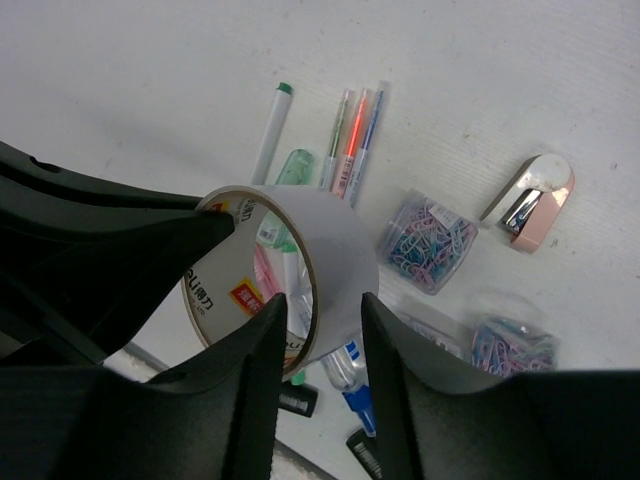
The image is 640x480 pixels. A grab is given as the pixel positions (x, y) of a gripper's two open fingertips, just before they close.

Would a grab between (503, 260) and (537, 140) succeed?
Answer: Yes

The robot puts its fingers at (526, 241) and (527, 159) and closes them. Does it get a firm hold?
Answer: No

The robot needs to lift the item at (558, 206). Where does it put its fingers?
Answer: [[492, 177], [564, 225]]

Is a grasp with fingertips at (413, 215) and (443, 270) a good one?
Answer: No

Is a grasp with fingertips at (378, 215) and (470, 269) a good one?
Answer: Yes

